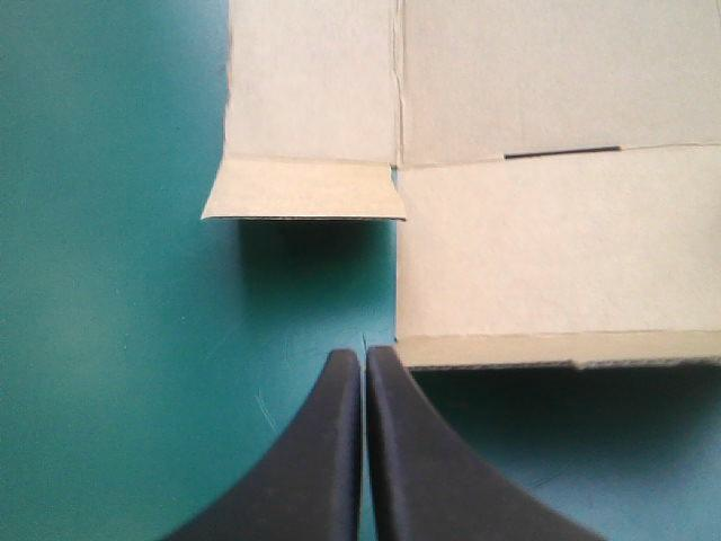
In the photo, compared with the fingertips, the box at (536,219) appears higher.
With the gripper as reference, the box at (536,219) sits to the right.
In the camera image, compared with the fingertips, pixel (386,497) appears lower.
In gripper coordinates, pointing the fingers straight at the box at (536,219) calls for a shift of 0.096 m right and 0.022 m down.
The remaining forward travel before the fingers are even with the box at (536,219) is 0.181 m.
